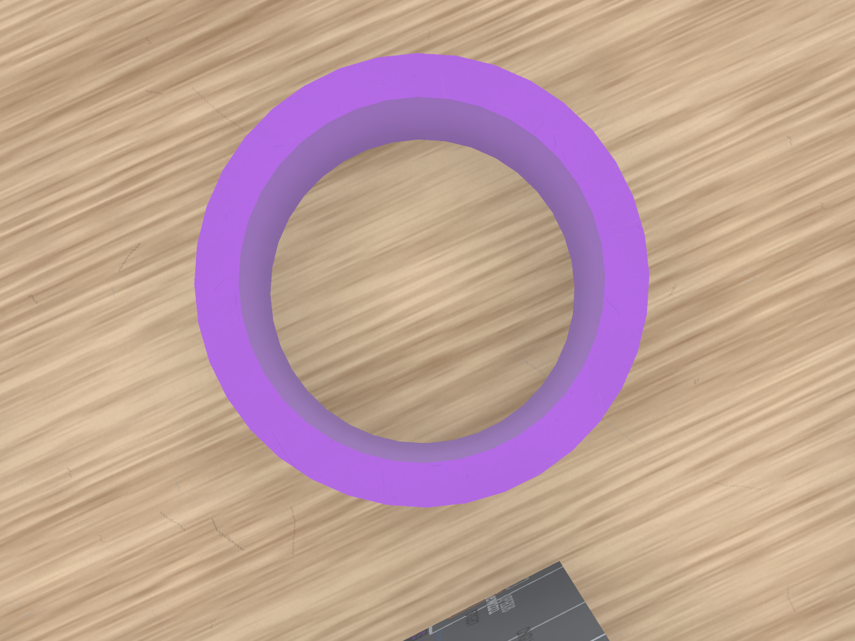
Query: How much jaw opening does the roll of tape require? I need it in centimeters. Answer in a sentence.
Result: The real-world width of the roll of tape is close to 9.4 cm.
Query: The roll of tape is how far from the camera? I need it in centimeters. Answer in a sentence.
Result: Along the camera's viewing axis, the roll of tape is 25.0 cm out.
